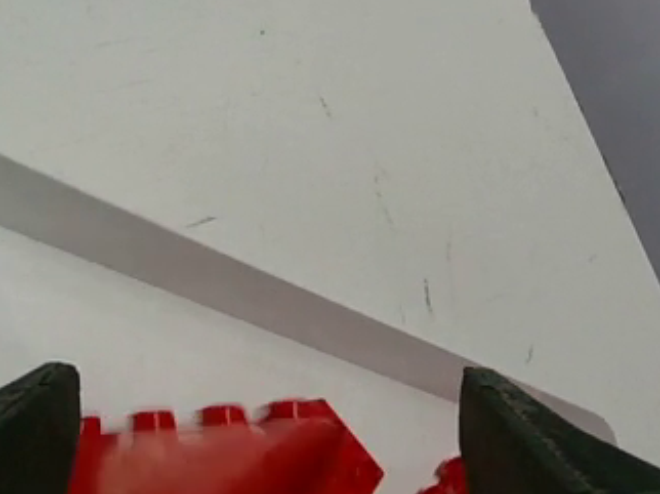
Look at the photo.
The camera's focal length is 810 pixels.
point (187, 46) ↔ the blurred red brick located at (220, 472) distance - 14 centimetres
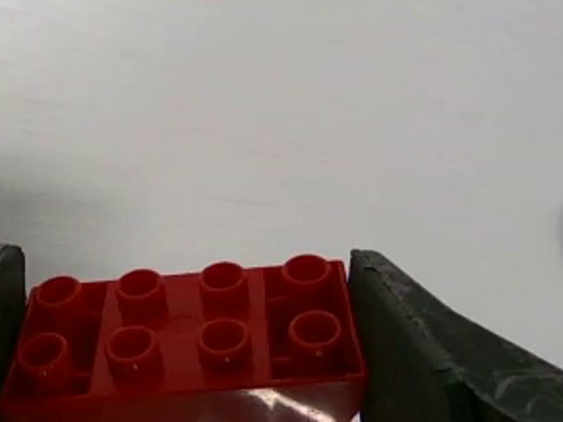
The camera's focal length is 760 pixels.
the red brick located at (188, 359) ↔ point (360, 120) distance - 19 centimetres
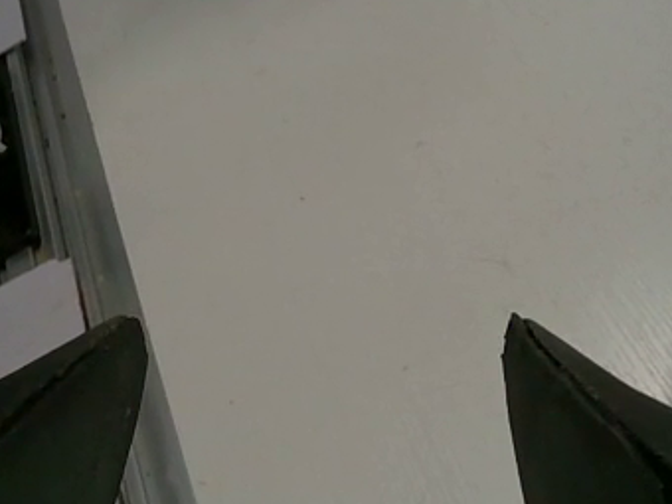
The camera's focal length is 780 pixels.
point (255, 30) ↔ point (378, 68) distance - 11 centimetres
